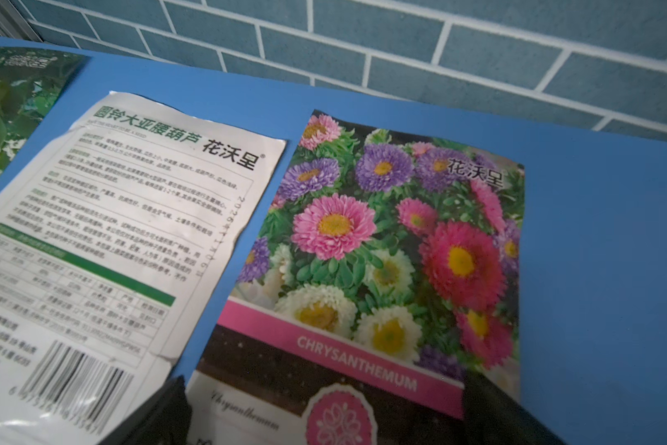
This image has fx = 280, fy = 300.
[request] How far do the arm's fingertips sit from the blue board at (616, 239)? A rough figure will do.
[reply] 146 millimetres
